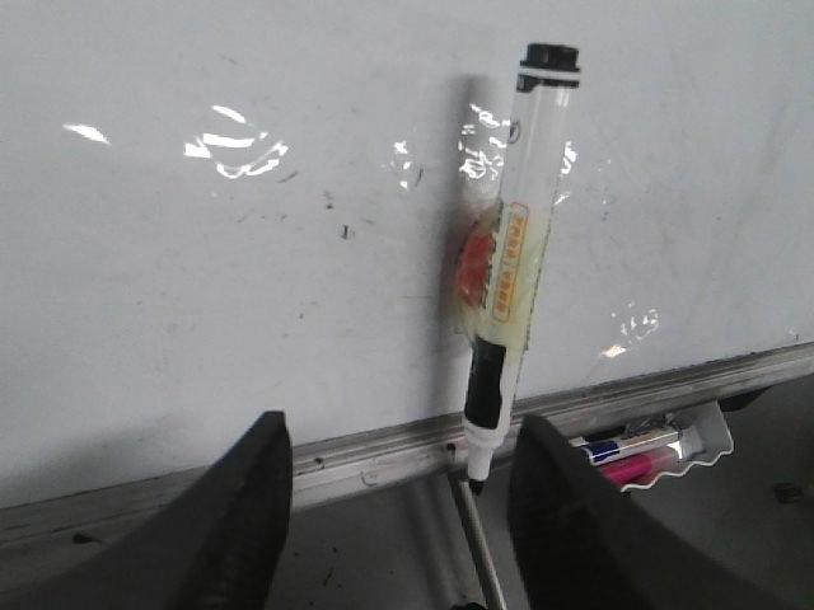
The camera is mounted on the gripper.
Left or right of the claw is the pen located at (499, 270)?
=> Right.
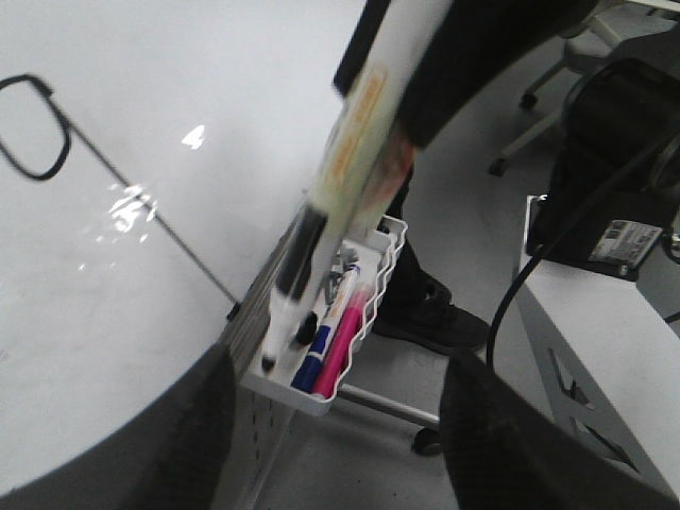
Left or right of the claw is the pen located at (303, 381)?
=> Left.
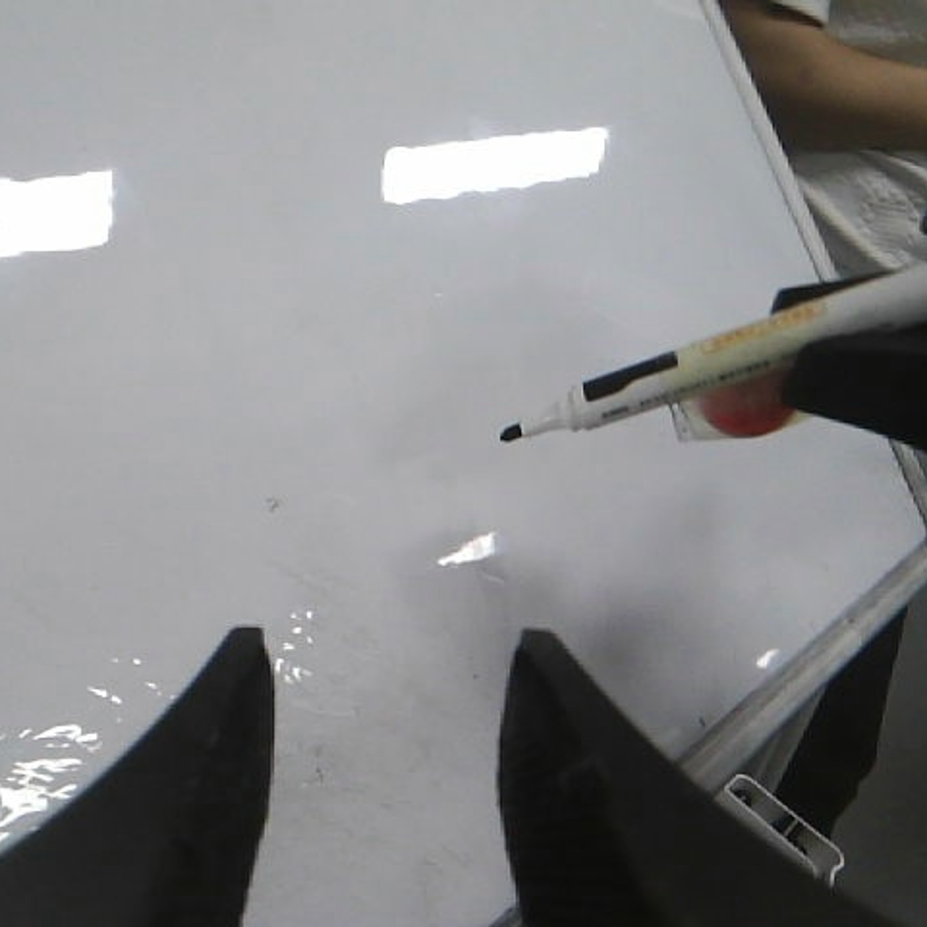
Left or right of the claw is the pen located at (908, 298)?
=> Right.
